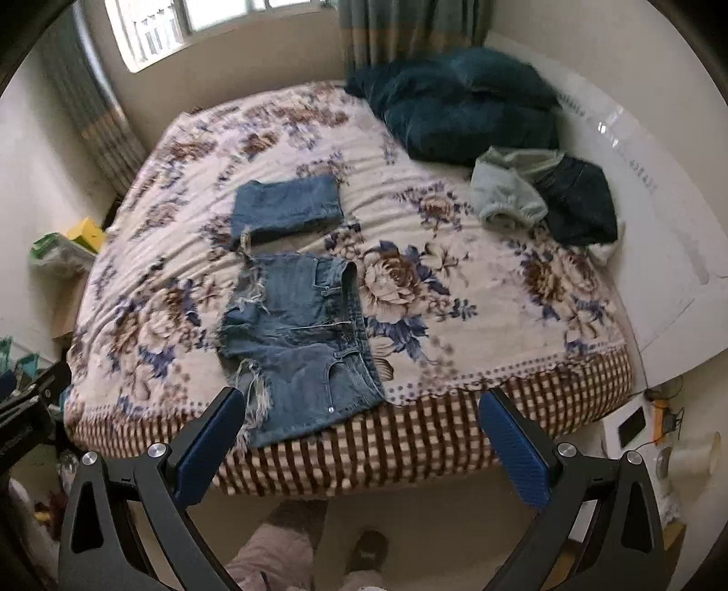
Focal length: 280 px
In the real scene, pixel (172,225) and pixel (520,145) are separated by 120 centimeters, point to point.
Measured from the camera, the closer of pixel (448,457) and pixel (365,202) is pixel (448,457).
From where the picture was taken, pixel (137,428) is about 47 centimeters away.
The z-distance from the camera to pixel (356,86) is 103 centimeters.
